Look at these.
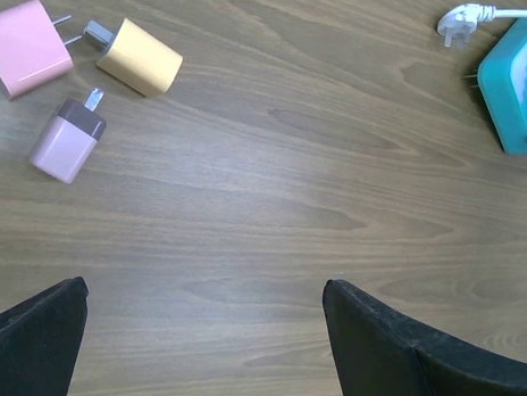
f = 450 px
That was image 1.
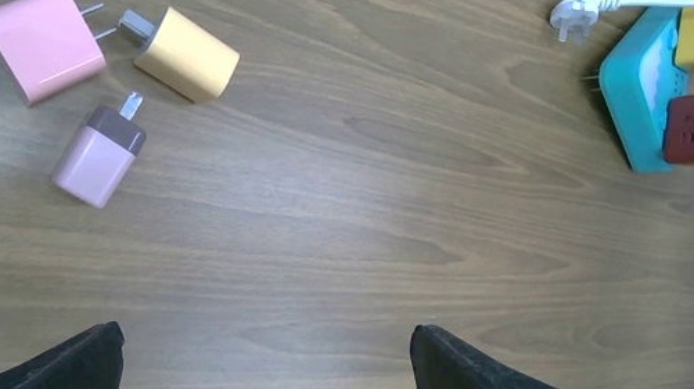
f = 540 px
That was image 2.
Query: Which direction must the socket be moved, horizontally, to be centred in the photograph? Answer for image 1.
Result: Left.
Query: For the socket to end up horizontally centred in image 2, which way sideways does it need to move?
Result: Left.
